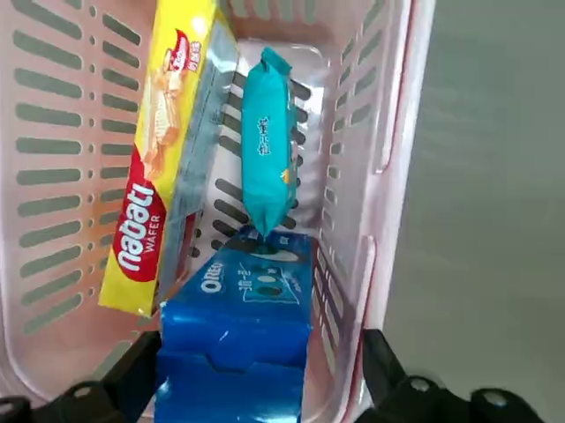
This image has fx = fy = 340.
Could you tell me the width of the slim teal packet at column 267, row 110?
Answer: 1.5 inches
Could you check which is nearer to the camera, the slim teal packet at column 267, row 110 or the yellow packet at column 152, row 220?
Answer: The yellow packet
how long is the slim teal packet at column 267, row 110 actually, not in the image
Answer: 5.1 inches
